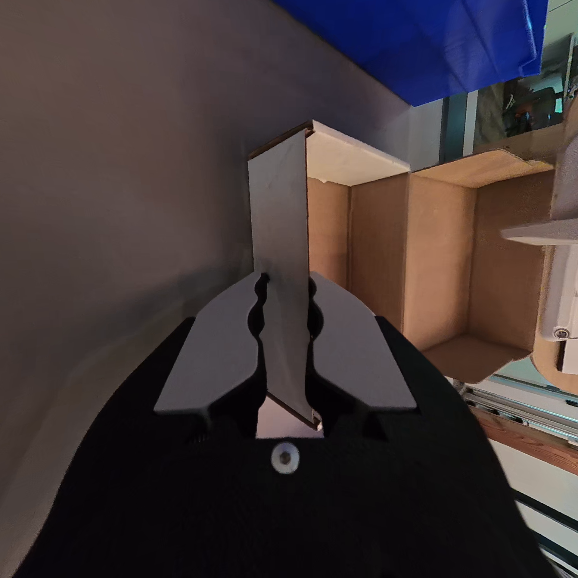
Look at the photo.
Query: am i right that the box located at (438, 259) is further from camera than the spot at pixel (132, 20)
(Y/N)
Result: Y
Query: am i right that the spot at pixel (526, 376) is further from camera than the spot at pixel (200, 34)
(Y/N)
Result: Y
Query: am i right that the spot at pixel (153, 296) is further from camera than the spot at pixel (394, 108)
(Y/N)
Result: N
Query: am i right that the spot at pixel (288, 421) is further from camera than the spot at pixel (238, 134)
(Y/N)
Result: Y
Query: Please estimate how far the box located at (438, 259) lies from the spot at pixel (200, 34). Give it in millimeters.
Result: About 218 millimeters
